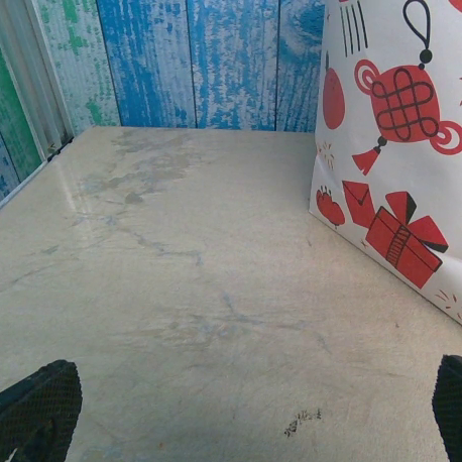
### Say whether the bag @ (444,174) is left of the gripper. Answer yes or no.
No

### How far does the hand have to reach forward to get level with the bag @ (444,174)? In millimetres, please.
Roughly 108 millimetres

